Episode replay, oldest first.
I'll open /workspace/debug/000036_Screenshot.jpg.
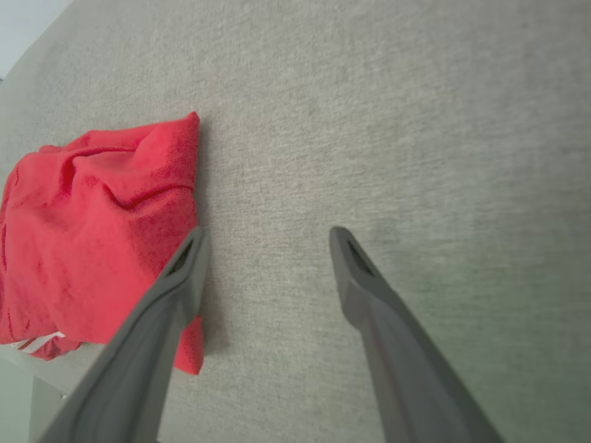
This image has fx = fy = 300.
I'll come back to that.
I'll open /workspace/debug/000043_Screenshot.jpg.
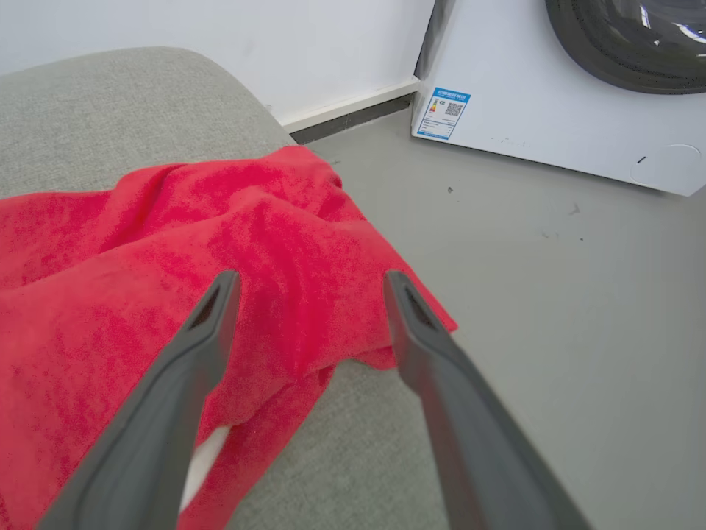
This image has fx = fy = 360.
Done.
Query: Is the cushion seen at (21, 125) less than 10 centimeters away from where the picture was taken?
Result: nope
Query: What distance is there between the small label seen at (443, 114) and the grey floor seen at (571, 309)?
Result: Straight line: 51.3 centimeters.
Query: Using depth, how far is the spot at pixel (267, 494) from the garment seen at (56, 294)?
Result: ~11.2 centimeters
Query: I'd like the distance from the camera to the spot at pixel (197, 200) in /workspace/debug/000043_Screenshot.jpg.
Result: About 16.4 centimeters.
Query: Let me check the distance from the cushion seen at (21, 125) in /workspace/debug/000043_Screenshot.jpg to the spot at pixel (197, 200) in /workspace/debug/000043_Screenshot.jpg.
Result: I get 17.4 centimeters.
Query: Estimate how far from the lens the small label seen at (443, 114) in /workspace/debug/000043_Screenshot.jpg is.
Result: It's 89.3 centimeters away.
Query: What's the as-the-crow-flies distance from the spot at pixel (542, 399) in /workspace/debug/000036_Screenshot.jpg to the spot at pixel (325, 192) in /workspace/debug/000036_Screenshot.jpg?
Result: About 10.7 centimeters, straight-line.
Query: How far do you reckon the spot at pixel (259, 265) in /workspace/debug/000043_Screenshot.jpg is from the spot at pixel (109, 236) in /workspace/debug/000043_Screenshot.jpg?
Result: Somewhere around 7.6 centimeters.
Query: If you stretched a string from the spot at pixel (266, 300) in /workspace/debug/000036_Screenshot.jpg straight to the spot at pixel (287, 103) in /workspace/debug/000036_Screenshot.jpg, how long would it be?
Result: I'd say 10.2 centimeters.
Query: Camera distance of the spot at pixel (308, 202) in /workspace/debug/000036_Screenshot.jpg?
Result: Looks like 14.4 centimeters.
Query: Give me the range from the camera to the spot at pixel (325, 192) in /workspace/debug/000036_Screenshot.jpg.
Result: Looks like 14.1 centimeters.
